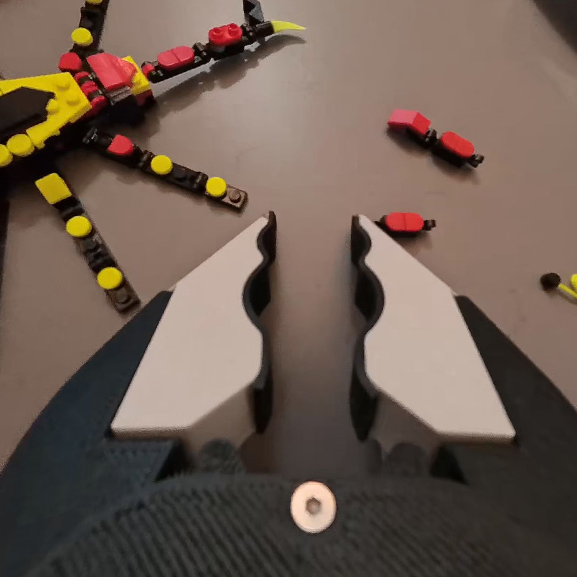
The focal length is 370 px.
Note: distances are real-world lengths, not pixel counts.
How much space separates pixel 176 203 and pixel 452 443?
0.134 metres

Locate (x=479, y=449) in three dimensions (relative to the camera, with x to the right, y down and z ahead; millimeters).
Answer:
(32, 26, 62)

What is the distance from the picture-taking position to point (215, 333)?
85 millimetres

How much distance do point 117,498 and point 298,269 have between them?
0.344 feet

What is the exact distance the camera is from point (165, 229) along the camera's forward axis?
0.153 meters

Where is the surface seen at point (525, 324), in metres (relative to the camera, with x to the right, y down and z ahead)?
(0.101, 0.014, 0.152)

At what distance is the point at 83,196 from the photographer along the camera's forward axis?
6.08 inches

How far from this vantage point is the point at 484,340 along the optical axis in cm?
7.9

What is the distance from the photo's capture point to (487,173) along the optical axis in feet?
0.534

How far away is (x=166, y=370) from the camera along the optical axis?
0.077 metres

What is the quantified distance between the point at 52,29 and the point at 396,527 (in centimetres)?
22.6

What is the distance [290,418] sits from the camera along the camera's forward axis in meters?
0.143

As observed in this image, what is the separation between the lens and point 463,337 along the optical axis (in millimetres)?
80

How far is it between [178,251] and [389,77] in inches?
5.15

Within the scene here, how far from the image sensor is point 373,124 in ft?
0.541

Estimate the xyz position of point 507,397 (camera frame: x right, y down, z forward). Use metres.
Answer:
(0.041, 0.020, 0.068)
